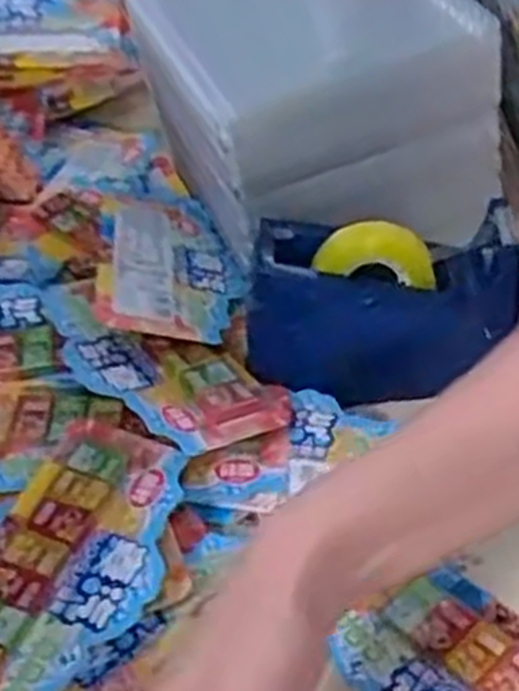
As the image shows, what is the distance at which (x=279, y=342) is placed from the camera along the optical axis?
18.79 inches

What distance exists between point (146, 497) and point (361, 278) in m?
0.143

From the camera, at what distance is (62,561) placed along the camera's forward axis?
415 mm

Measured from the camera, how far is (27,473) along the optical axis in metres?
0.465

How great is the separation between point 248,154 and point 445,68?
10.9 centimetres

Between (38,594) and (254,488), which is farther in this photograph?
(254,488)

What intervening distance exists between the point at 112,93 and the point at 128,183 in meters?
0.118

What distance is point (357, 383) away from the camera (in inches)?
19.36

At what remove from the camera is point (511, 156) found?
1.748ft

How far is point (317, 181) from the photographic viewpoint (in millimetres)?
502

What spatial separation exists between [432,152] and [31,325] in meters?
0.230

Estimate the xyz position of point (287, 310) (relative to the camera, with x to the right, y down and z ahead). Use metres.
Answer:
(0.014, -0.016, 0.466)

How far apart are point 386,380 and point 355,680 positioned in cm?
15.8

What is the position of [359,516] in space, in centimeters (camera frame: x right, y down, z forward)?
(3.4, 5.8, 32.4)

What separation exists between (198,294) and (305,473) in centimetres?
11.7

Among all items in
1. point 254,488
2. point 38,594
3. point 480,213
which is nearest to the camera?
point 38,594

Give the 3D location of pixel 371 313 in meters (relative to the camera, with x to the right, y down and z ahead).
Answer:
(0.054, -0.015, 0.470)

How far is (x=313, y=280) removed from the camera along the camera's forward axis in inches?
18.04

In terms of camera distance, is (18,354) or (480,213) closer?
(18,354)

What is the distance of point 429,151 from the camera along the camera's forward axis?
51.5 cm

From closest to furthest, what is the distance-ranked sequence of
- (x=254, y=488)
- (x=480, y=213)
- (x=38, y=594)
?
1. (x=38, y=594)
2. (x=254, y=488)
3. (x=480, y=213)

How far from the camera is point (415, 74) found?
491mm

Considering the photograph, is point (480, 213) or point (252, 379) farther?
point (480, 213)
